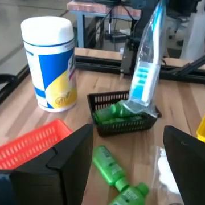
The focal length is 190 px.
(1) What is the distance that the fingertips are from the black bin @ (120, 125) (cm)?
Solution: about 29.6 centimeters
